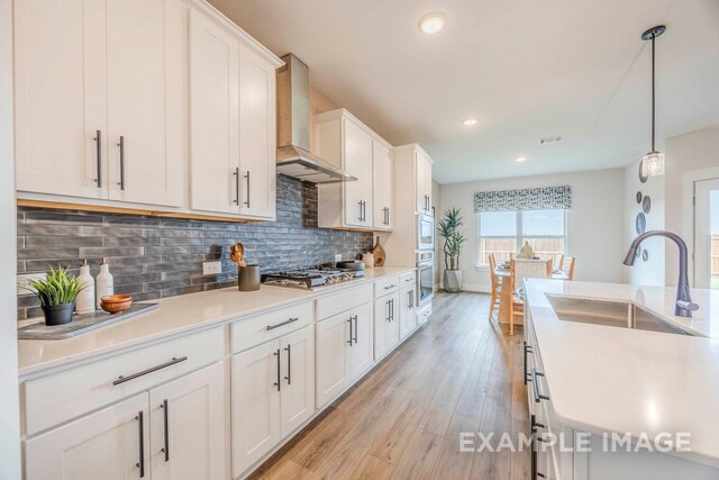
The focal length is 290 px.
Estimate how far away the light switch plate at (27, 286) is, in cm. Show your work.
Edges: (16, 276), (46, 276)
Physical size ~ 11.9 cm
Size in the image = 46 - 16 = 30 px
Distance from the camera = focal length * physical size / size in the image = 290 * 11.9 / 30 = 115.0 cm
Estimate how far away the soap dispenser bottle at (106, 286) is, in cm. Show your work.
Edges: (105, 257), (99, 309)
Physical size ~ 24.0 cm
Size in the image = sqrt((105 - 99)**2 + (309 - 257)**2) = 52 px
Distance from the camera = focal length * physical size / size in the image = 290 * 24.0 / 52 = 133.8 cm
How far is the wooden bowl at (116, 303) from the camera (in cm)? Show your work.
Edges: (99, 306), (132, 302)
Physical size ~ 13.8 cm
Size in the image = sqrt((132 - 99)**2 + (306 - 302)**2) = 33 px
Distance from the camera = focal length * physical size / size in the image = 290 * 13.8 / 33 = 121.3 cm
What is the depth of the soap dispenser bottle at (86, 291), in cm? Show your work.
Edges: (85, 258), (85, 313)
Physical size ~ 23.1 cm
Size in the image = 313 - 258 = 55 px
Distance from the camera = focal length * physical size / size in the image = 290 * 23.1 / 55 = 121.8 cm
